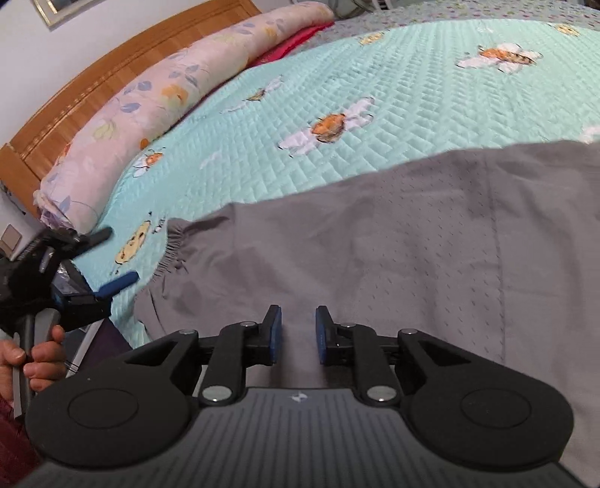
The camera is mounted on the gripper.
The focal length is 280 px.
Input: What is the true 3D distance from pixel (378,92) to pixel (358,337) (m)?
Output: 0.383 m
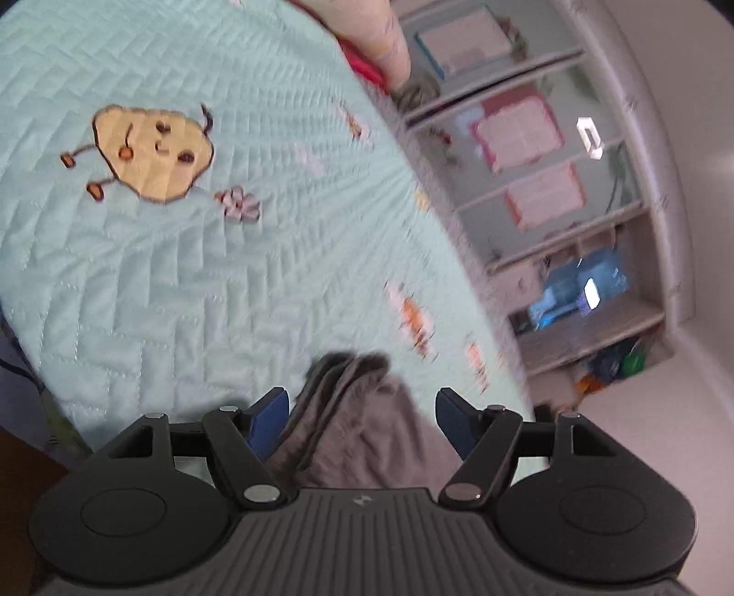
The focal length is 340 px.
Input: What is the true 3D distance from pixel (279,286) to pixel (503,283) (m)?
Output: 2.741 m
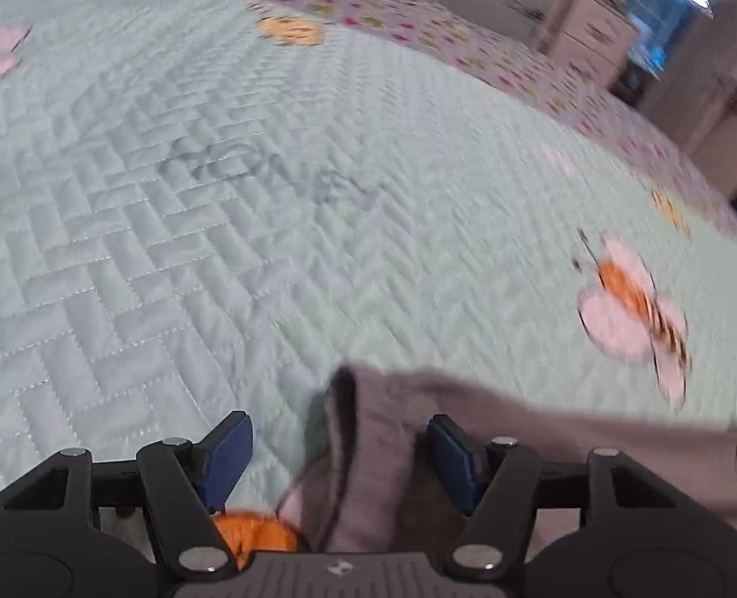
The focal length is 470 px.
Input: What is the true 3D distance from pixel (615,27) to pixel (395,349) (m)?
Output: 2.414 m
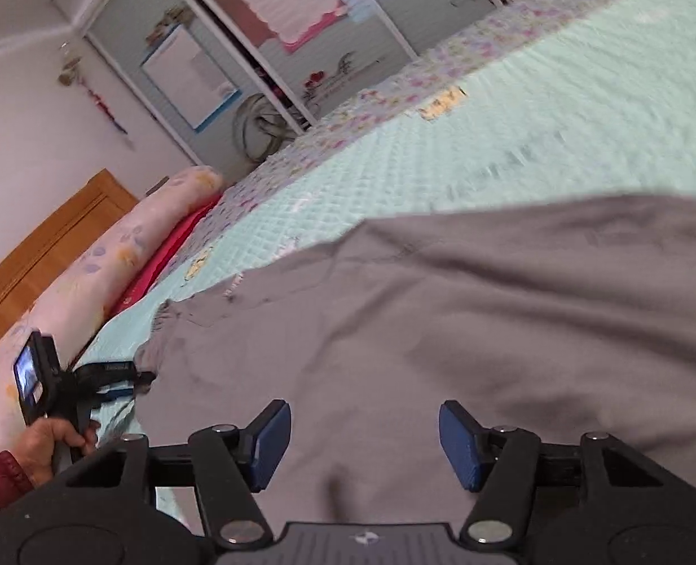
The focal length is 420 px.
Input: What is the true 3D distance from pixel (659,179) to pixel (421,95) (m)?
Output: 0.623 m
